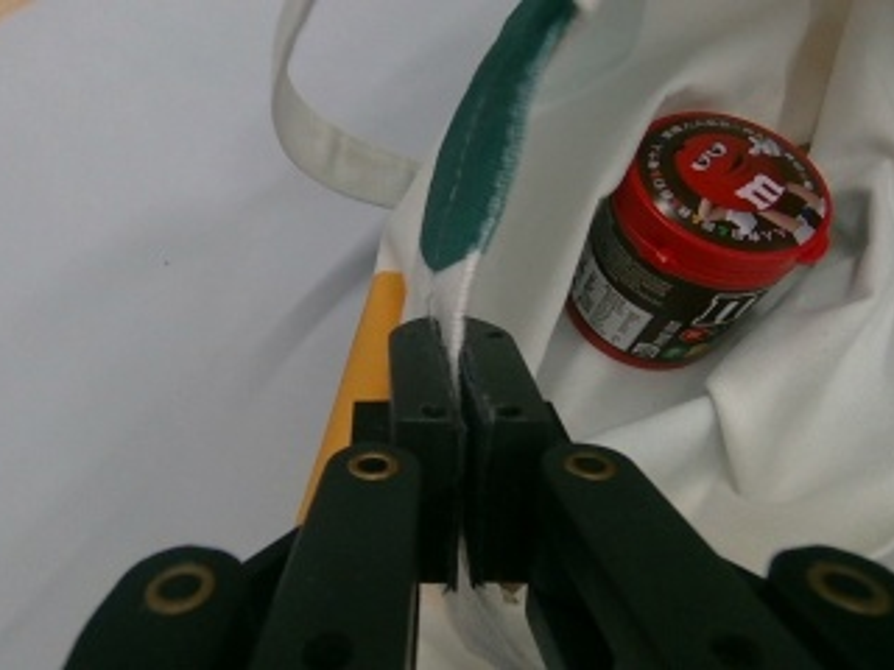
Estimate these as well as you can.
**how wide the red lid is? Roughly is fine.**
~6 cm

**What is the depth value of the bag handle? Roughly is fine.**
~26 cm

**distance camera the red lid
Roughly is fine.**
~18 cm

